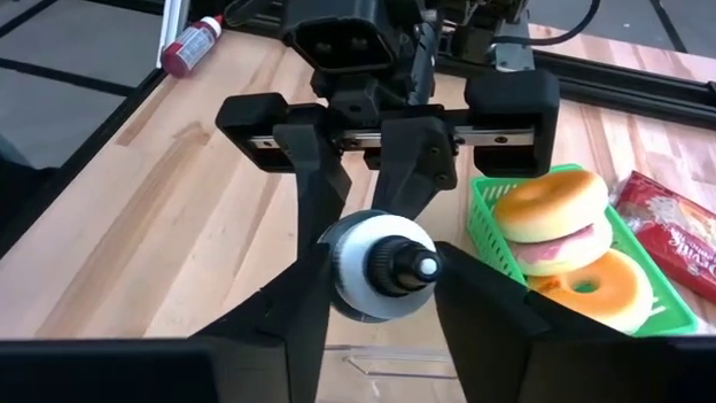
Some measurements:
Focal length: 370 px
Compute the depth of the spot at (x=489, y=161) in camera coordinates.
(a) 4.6 in
(b) 8.3 in
(b)
Depth of the spot at (x=197, y=285) from the viewer?
(a) 19.3 in
(b) 50.8 in
(c) 31.3 in
(d) 11.9 in
(d)
How much distance separates the camera from the spot at (x=520, y=132)?
(a) 14.8 in
(b) 7.0 in
(c) 3.3 in
(b)
